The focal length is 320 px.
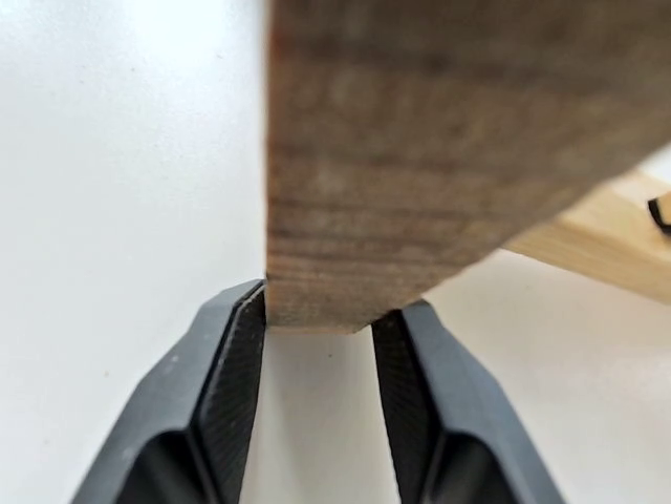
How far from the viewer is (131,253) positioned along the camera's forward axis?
9.9cm

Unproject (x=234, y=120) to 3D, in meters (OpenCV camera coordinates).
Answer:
(-0.038, -0.058, 0.125)

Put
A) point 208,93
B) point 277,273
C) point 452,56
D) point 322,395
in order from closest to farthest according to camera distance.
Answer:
1. point 452,56
2. point 277,273
3. point 322,395
4. point 208,93

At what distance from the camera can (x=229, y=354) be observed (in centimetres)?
6.3

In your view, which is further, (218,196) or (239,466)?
(218,196)

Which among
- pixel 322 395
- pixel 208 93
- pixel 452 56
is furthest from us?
pixel 208 93

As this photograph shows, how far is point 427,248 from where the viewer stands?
0.053 metres

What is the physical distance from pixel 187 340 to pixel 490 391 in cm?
5.9

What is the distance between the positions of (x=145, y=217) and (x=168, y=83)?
0.189 ft

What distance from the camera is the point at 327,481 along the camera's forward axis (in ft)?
0.287

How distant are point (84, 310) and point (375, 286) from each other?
0.274ft

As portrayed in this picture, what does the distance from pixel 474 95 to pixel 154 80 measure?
13.3 cm

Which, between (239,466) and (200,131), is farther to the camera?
(200,131)

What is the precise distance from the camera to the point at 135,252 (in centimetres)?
9.9

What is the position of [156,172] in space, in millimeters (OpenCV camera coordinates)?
(-60, -33, 110)

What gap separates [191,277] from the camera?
10.0 cm

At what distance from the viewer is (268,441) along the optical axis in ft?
0.290

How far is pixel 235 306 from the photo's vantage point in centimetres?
7.2

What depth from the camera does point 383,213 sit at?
46mm

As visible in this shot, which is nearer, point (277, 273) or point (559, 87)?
point (559, 87)

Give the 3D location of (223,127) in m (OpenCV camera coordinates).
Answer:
(-0.041, -0.054, 0.122)

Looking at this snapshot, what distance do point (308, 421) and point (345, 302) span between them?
4.2 centimetres

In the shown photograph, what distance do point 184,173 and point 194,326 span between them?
6.7 centimetres
